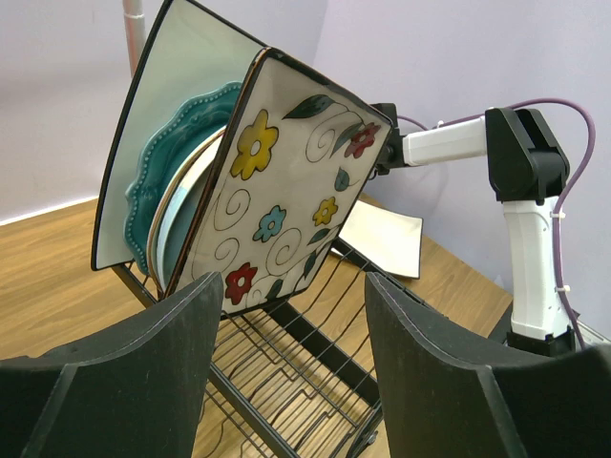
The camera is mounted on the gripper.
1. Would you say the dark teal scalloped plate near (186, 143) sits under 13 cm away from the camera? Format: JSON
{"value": false}
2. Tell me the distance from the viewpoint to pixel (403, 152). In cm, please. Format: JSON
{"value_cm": 66.7}
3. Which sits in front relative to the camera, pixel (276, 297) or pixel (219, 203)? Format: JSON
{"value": "pixel (219, 203)"}
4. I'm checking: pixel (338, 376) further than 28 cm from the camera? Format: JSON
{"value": true}
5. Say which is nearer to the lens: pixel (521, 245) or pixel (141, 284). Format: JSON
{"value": "pixel (141, 284)"}
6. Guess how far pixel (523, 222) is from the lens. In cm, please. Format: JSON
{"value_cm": 50.0}
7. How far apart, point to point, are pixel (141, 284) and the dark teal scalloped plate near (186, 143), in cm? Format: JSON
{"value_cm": 12.3}
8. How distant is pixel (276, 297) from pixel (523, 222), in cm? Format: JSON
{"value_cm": 35.3}
